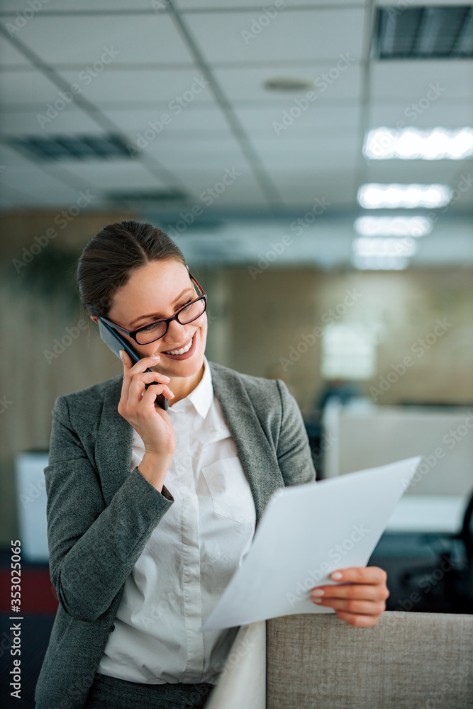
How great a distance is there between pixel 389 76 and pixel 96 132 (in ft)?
6.02

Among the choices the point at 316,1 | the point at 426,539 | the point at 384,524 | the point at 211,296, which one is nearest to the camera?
the point at 384,524

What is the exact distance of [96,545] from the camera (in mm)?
1037

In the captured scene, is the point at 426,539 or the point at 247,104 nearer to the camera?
the point at 247,104

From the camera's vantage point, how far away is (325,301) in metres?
6.99

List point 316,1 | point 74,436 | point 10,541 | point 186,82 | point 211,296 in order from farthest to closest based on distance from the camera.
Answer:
point 211,296
point 10,541
point 186,82
point 316,1
point 74,436

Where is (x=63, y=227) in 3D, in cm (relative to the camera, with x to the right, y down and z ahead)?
(-165, -121, 561)

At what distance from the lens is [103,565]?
1.03 m

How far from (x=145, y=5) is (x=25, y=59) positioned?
0.76 m

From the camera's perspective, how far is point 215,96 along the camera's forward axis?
3.24 m

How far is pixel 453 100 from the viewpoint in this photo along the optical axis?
332 cm

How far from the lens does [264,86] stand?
3123mm

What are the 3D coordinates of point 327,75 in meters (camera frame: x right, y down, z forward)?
(0.47, -1.43, 3.01)

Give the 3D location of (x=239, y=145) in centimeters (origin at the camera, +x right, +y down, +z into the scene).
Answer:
(2, -145, 408)

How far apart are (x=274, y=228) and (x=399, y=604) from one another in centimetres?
406

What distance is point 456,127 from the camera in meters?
3.81

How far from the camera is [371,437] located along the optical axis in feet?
15.2

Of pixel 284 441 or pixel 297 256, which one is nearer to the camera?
pixel 284 441

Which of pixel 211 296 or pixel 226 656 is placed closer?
pixel 226 656

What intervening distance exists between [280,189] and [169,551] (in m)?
4.62

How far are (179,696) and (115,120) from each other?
3.27 meters

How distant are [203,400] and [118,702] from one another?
0.61 metres

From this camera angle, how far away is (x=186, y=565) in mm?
1158
